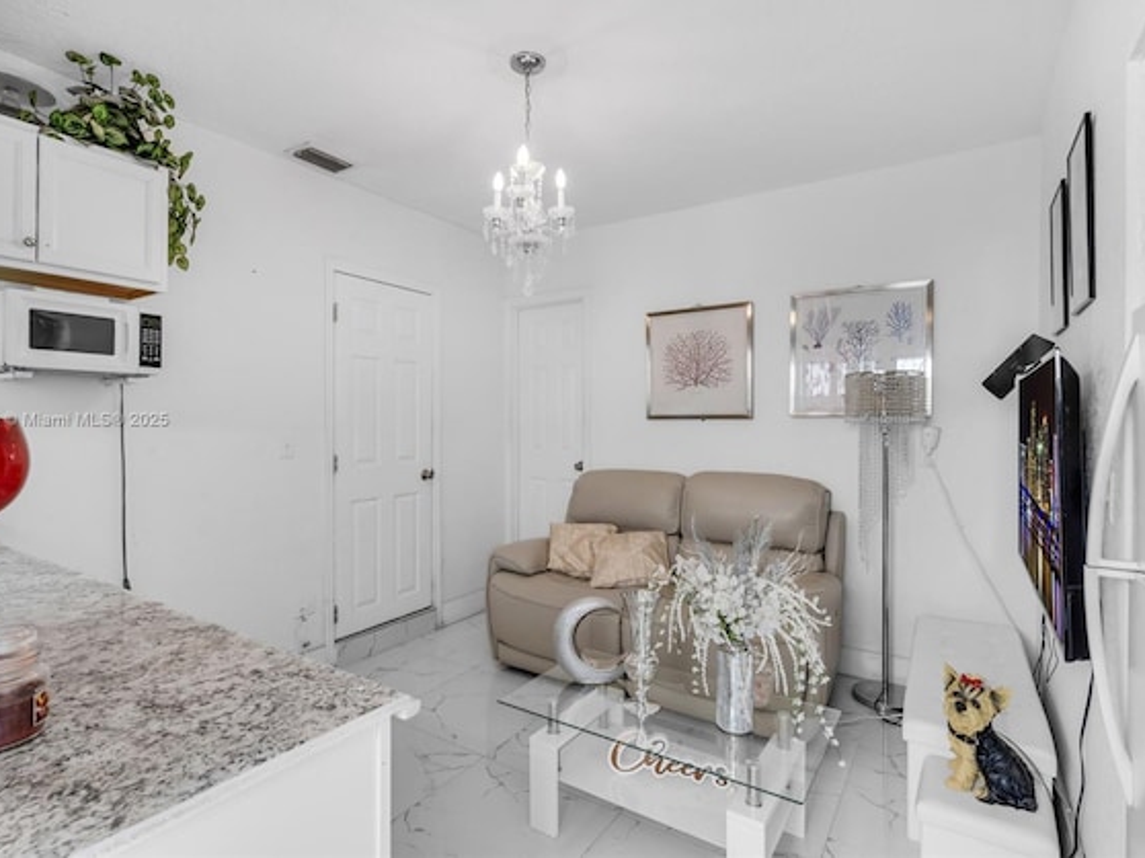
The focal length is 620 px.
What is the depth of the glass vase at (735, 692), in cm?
184.8
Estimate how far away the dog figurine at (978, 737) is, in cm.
159.4
